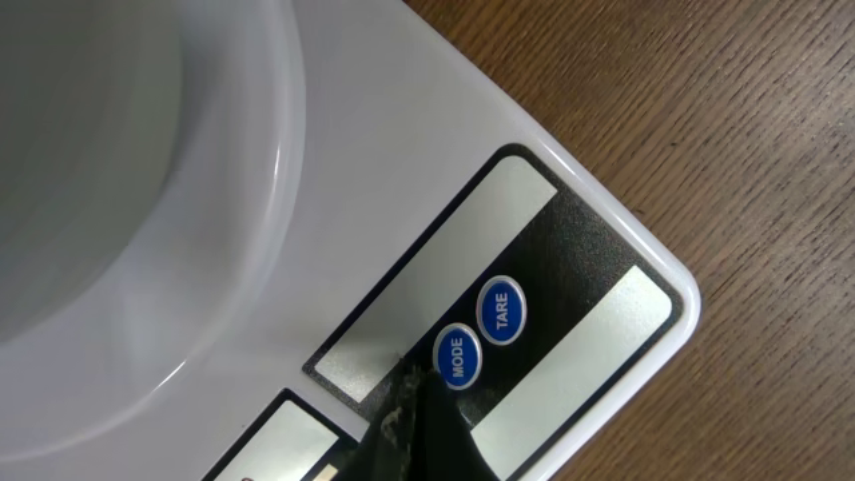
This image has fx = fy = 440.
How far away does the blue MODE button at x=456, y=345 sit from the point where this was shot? The camera depth at the blue MODE button at x=456, y=345 is 97 mm.
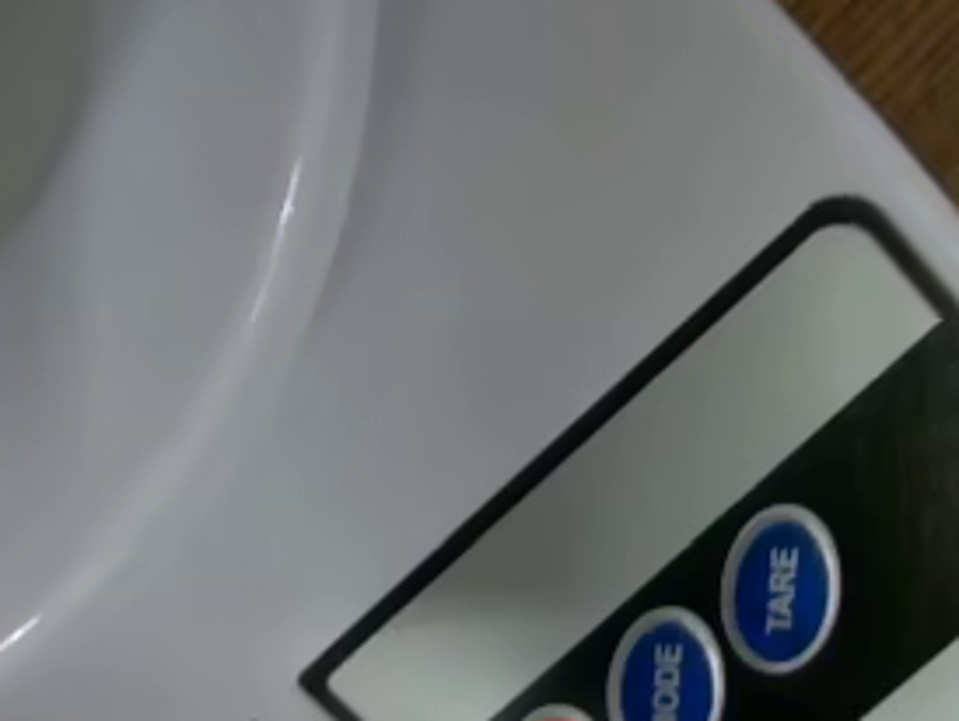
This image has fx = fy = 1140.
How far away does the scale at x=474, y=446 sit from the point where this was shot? The camera depth at the scale at x=474, y=446 is 105 mm.
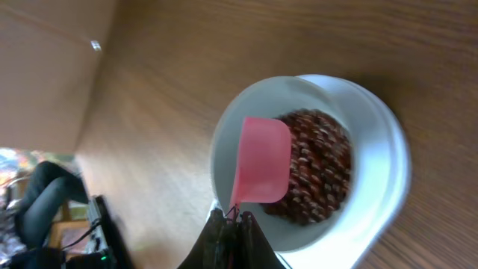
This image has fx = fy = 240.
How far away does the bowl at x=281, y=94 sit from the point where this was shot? The camera depth at the bowl at x=281, y=94 is 192 mm.
